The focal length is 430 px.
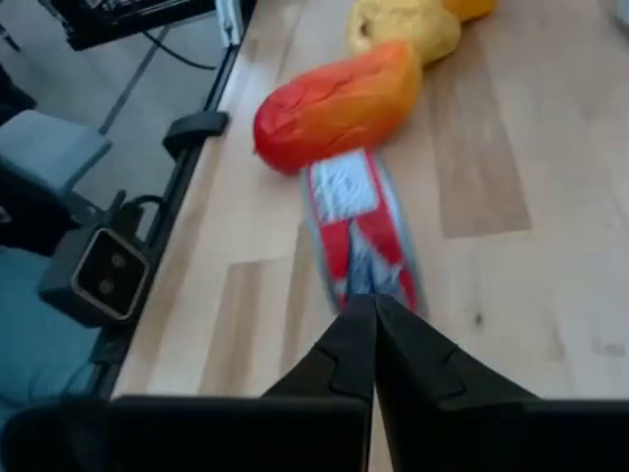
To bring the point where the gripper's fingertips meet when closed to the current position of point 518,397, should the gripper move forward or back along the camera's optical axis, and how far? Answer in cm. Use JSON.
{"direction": "back", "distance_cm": 5.2}

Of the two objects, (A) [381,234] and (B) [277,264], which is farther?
(B) [277,264]

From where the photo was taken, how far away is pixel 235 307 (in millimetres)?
249

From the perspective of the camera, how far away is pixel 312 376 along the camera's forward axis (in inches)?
2.50

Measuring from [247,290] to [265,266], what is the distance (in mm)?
18

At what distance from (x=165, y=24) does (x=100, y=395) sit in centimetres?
50.7

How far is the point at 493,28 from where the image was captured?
0.337m

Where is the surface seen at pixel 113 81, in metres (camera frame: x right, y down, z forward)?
(-1.141, -0.876, 2.463)

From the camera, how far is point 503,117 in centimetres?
27.3

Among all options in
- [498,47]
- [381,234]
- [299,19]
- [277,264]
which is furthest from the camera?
[299,19]

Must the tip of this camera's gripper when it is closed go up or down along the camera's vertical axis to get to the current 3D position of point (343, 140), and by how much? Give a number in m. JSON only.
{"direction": "up", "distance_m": 0.080}

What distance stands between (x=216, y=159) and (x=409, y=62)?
6.53 inches

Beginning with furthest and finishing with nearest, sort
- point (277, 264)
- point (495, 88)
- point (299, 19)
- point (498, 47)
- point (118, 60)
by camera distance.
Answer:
1. point (118, 60)
2. point (299, 19)
3. point (498, 47)
4. point (495, 88)
5. point (277, 264)

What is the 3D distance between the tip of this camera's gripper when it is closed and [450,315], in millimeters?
111

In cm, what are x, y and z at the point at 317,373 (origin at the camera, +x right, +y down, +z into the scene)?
(0.1, 2.1, 6.5)

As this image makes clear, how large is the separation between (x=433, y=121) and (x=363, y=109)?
0.059 meters

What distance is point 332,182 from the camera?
16.6 cm

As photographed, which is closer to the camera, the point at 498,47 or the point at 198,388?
the point at 198,388

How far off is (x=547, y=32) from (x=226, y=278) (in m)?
0.295

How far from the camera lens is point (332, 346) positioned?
0.074 meters

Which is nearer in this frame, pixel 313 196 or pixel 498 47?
pixel 313 196

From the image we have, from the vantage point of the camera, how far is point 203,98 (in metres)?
0.412

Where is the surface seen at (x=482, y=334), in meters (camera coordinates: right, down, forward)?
(0.078, 0.046, 0.194)

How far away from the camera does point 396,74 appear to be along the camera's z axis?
0.858 ft

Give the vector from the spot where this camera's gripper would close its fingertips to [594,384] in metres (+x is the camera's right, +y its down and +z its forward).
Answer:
(0.099, 0.041, 0.058)

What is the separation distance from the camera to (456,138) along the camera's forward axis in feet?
0.902

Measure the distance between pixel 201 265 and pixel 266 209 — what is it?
0.186 feet
